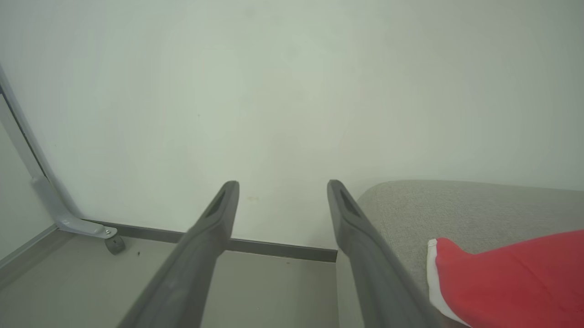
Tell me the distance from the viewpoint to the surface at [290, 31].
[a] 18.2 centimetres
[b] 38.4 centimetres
b
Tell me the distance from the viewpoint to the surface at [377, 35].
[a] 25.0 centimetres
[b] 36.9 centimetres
b
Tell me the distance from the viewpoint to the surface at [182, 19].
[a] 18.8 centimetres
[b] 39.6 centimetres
b
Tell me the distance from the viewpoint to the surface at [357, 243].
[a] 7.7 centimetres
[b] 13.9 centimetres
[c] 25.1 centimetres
a
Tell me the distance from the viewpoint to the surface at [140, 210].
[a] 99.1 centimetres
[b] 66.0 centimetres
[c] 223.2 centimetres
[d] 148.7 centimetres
b
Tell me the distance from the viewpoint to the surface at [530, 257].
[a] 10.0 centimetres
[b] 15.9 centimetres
b
